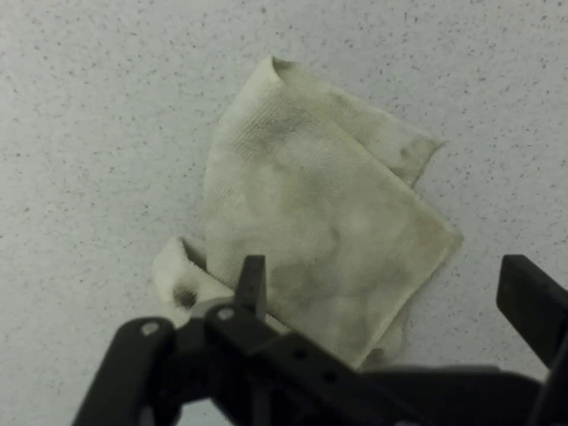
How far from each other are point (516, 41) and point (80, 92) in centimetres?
24.0

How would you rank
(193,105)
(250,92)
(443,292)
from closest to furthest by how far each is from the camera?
(250,92) → (193,105) → (443,292)

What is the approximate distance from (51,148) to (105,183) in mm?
35

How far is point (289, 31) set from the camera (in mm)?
231

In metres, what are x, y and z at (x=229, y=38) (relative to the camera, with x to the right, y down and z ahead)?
(-0.029, -0.093, 0.233)

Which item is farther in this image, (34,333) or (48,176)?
(34,333)

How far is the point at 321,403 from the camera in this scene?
0.079m

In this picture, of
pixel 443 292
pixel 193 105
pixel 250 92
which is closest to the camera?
pixel 250 92

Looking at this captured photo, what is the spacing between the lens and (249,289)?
131 millimetres

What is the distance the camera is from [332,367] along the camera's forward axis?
88 mm

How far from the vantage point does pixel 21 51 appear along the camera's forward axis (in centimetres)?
23.8

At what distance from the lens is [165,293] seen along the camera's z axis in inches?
9.42

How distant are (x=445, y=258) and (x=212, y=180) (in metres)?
0.156

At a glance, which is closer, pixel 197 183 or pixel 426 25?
pixel 426 25

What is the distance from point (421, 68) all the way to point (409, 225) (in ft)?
0.297

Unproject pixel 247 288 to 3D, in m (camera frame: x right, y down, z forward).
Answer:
(-0.011, 0.023, 0.132)

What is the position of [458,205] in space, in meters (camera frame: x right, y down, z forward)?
(0.108, -0.005, 0.265)

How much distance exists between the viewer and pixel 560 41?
0.755 feet

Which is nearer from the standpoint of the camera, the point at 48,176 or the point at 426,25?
the point at 426,25

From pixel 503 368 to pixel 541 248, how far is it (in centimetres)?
9.7

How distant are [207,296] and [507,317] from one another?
15.1 cm

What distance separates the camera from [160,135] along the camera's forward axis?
25.2cm

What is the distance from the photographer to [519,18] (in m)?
0.227
